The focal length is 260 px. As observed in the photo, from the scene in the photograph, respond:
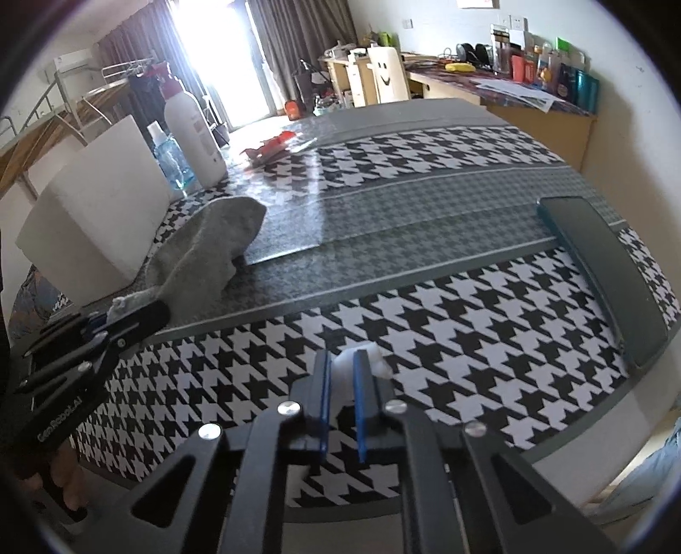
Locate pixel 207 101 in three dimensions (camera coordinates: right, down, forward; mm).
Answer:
(-1465, -2062, 2001)

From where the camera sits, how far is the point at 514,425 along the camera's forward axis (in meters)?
0.098

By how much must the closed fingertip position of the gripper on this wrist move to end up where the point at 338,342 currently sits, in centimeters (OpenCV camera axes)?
(-0.3, -0.8, 1.7)

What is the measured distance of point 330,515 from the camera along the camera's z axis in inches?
3.60

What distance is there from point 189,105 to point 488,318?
0.377 metres

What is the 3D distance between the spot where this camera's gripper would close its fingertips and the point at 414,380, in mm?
38

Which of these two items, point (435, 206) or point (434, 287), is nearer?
point (434, 287)

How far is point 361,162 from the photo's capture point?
25.8cm

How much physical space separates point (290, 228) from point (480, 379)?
0.180 meters

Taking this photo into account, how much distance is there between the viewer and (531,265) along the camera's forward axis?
14.7 cm

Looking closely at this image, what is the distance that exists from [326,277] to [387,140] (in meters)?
0.218

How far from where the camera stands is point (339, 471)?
104mm

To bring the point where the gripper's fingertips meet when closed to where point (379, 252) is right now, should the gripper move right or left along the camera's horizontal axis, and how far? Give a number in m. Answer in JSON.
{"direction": "right", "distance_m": 0.025}

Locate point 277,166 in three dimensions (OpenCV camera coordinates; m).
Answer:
(-0.079, -0.155, 0.293)

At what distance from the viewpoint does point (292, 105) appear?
8.348ft

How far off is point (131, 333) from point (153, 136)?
0.351m

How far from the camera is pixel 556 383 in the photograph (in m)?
0.102

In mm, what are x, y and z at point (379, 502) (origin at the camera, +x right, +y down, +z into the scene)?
(18, 99, 92)

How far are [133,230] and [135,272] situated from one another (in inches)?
1.97

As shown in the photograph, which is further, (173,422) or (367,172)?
(367,172)

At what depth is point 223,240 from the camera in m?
0.151

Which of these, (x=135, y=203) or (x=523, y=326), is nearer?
(x=523, y=326)

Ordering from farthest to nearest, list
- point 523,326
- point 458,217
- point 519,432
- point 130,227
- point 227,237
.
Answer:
point 130,227
point 458,217
point 227,237
point 523,326
point 519,432

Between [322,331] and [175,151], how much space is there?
0.384 meters

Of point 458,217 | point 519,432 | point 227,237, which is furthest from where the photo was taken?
point 458,217

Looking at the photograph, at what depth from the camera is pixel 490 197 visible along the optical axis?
0.629ft

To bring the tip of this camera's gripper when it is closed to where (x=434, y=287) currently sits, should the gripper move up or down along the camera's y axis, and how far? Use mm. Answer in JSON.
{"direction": "up", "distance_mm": 38}
